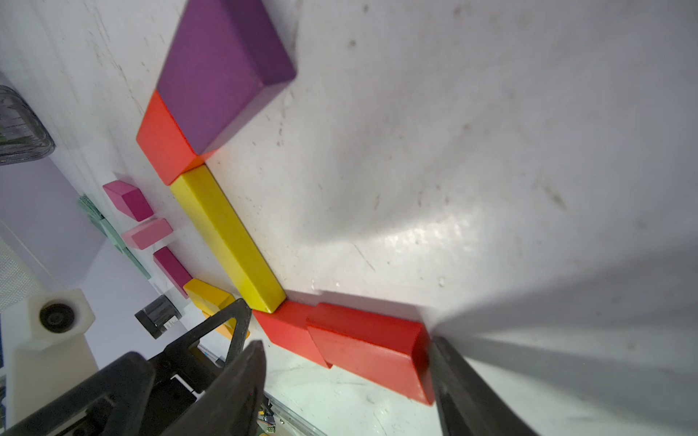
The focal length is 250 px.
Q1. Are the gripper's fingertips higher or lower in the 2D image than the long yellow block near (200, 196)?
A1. lower

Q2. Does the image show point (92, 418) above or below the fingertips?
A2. below

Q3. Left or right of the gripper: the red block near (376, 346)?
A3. right

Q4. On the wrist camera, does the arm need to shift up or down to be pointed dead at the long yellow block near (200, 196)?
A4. up

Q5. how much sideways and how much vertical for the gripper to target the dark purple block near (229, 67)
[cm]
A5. 3 left, 9 up

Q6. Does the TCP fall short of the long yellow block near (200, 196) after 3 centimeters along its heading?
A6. yes

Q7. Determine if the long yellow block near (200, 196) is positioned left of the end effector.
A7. yes

